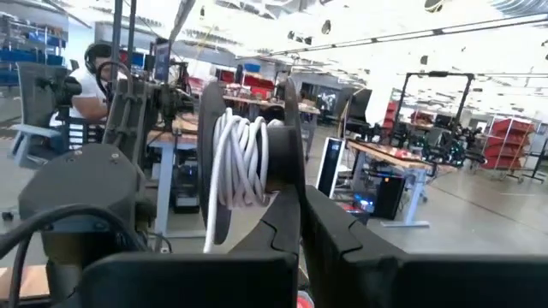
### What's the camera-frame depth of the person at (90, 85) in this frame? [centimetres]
163.7

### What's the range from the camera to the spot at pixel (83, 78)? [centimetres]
163.2

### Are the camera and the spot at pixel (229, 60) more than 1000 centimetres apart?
No.

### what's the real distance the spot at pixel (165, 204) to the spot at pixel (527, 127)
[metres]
5.918

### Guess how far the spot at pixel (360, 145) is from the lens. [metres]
3.433

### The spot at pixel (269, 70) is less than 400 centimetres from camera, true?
No.

